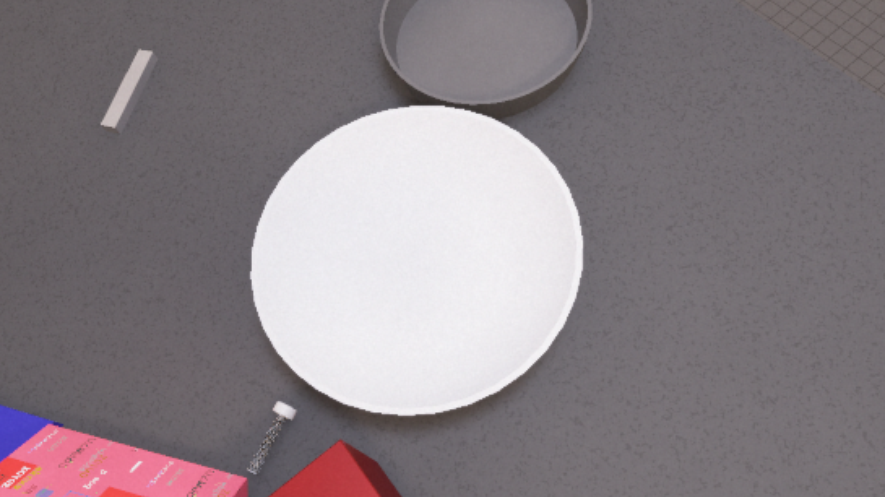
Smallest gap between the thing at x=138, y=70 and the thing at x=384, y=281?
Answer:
13.9 centimetres.
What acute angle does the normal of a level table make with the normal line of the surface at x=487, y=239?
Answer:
0°.
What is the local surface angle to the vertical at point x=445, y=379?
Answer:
51°.
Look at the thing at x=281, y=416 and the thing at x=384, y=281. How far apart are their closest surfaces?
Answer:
2.5 centimetres.
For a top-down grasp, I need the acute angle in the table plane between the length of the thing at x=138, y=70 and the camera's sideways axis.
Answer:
75°.
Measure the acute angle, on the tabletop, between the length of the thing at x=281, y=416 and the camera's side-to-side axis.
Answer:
65°.
